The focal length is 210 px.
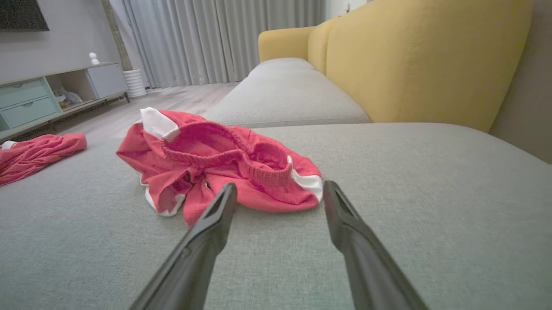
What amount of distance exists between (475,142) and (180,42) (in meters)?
4.102

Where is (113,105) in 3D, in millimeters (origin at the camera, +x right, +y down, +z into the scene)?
(-2133, -880, 2721)

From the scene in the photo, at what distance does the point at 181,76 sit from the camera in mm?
3628

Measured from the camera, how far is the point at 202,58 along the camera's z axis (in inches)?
137.11

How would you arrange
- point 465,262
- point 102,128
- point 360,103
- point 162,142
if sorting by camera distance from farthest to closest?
point 102,128 → point 360,103 → point 162,142 → point 465,262

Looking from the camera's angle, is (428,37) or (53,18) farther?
(53,18)

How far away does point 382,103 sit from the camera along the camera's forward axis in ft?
2.048

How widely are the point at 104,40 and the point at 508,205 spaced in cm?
401.8

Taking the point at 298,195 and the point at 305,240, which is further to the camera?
the point at 298,195

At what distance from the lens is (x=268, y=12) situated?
3.135 m

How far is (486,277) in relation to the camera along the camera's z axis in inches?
6.53

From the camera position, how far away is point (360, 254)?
0.070 metres

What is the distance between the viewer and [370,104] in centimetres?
70.0

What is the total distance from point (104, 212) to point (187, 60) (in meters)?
3.980

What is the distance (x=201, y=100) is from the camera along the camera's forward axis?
258.9 centimetres

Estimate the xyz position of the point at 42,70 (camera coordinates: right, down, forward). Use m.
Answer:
(-2.368, -1.032, 2.008)

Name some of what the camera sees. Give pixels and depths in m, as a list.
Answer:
- low cabinet [52, 94]: 1.797 m
- garment [224, 168]: 0.245 m

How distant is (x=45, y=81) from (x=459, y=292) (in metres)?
2.810
